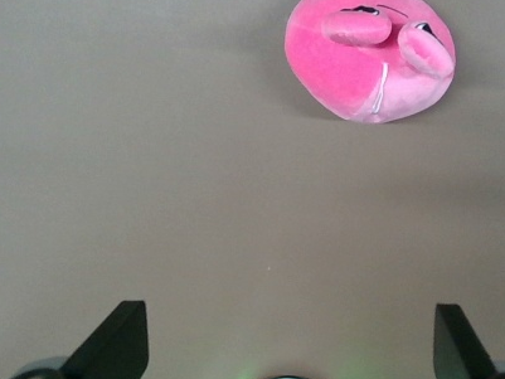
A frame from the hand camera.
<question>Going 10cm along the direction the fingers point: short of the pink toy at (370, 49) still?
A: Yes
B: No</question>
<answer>A</answer>
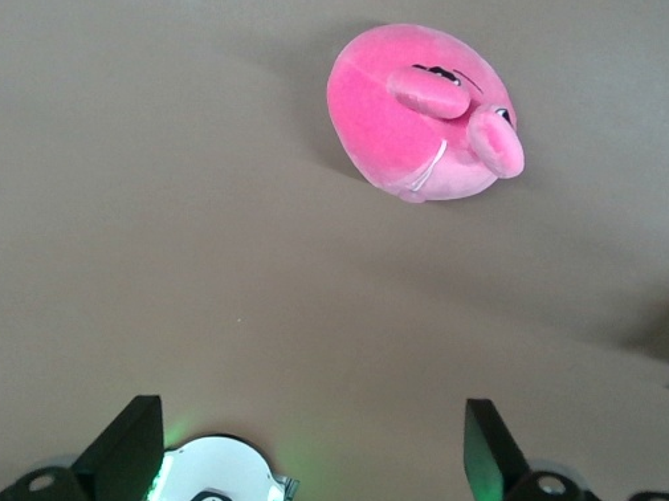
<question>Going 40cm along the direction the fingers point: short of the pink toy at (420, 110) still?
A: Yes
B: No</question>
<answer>B</answer>
